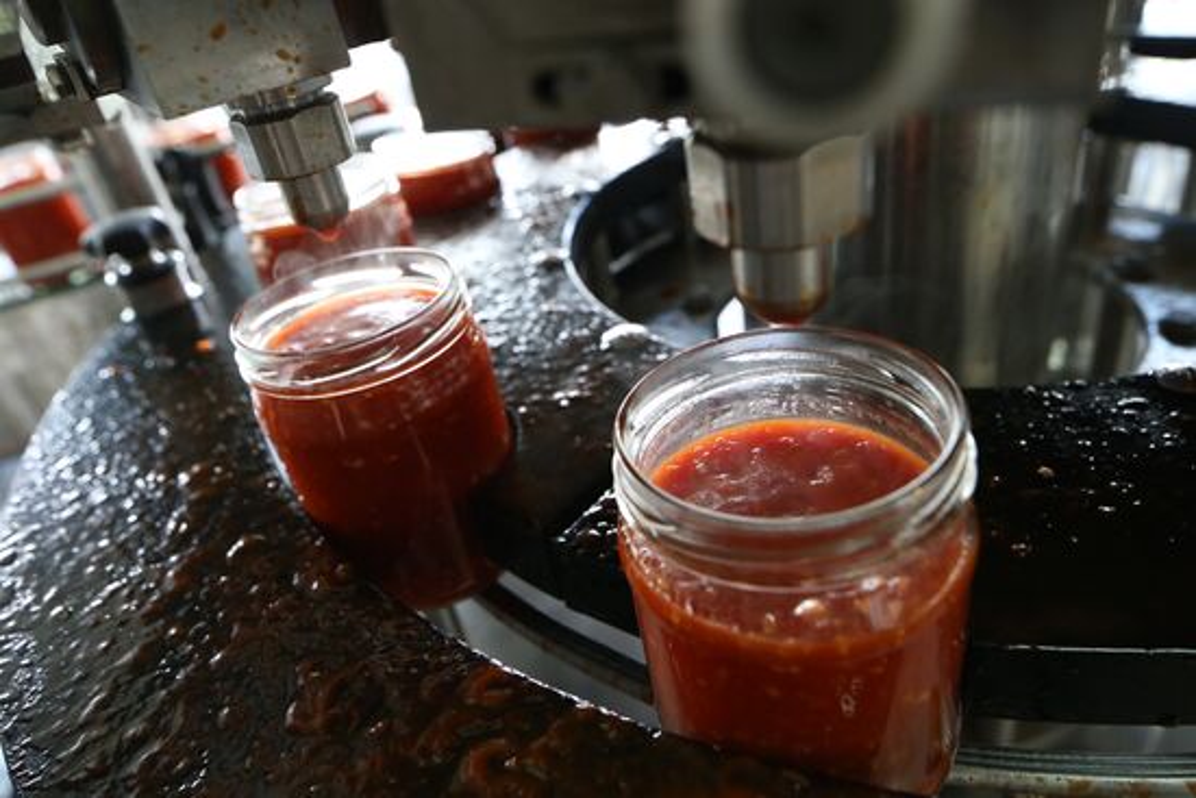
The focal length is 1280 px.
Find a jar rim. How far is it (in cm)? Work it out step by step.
Pixel: (810, 520)
Opposite edges: (618, 455), (966, 420)
Apparent size = √((966 − 618)² + (455 − 420)²) = 350 px
Physical size ≈ 7.9 cm
Depth = focal length × physical size / apparent size = 1280 × 7.9 / 350 = 28.9 cm
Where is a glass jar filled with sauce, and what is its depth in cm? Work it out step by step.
Pixel: (381, 414)
Opposite edges: (329, 266), (451, 601)
Apparent size = √((451 − 329)² + (601 − 266)²) = 357 px
Physical size ≈ 11.1 cm
Depth = focal length × physical size / apparent size = 1280 × 11.1 / 357 = 39.8 cm
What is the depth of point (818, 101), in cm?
22.7
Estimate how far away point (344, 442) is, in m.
0.39
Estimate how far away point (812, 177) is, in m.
0.26
